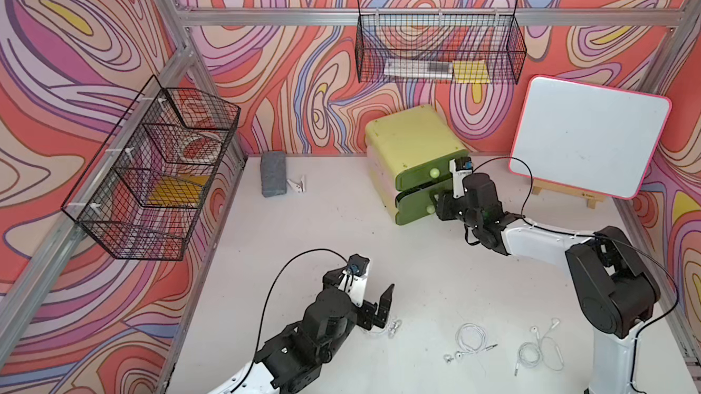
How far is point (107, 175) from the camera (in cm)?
66.9
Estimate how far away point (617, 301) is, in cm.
52.5
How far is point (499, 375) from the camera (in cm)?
82.5
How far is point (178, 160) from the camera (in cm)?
83.5
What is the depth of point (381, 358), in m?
0.844
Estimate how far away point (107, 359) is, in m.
0.726
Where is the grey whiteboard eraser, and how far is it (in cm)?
(274, 176), 113.7 cm
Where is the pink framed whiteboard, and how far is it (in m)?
(600, 140), 1.073 m
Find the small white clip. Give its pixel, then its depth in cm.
(300, 186), 111.6 cm
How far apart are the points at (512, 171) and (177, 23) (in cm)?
92.1
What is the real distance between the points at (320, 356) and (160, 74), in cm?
71.6
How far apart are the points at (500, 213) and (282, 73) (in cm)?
68.9
